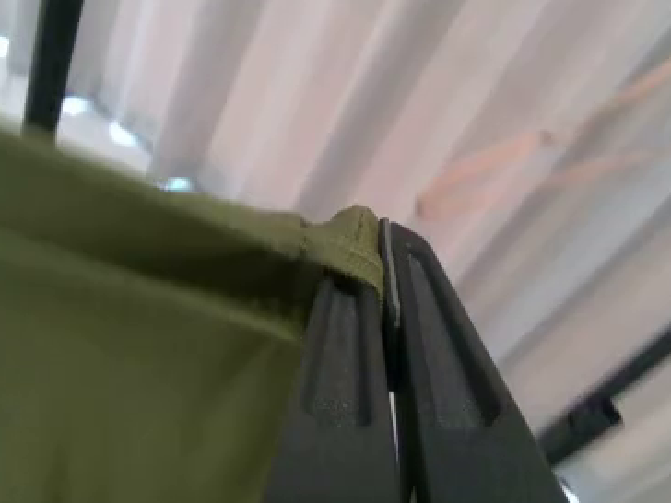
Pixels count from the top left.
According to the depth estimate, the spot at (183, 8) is 137 centimeters from the camera.
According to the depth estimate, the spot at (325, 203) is 145 centimeters from the camera.
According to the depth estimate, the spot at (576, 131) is 112 centimeters from the camera.
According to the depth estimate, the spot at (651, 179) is 107 centimeters from the camera.
